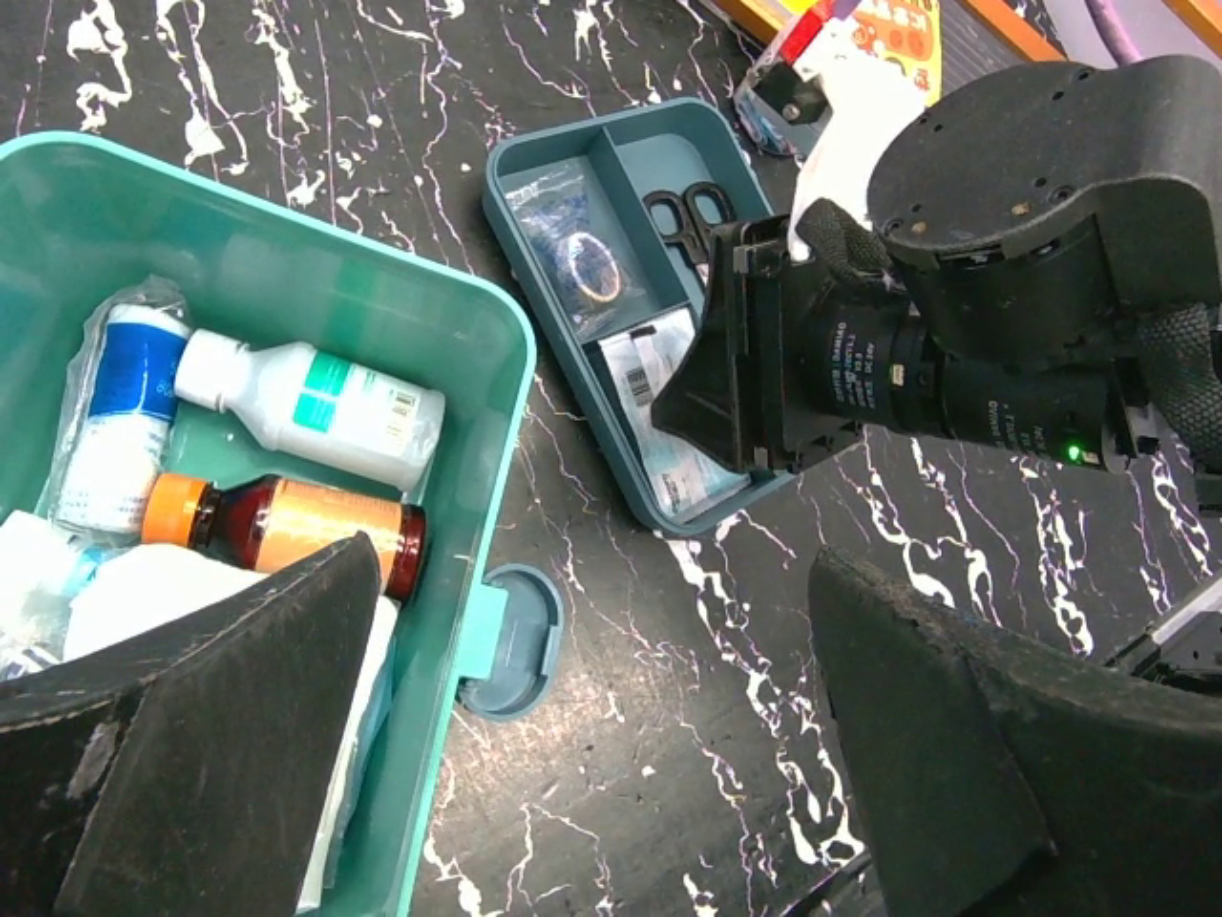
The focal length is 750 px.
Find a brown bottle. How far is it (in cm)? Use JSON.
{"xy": [264, 524], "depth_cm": 27.0}
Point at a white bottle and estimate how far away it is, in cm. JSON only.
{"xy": [308, 402], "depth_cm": 28.7}
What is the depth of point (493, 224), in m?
0.37
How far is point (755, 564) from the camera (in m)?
0.41
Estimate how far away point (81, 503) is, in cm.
26.1
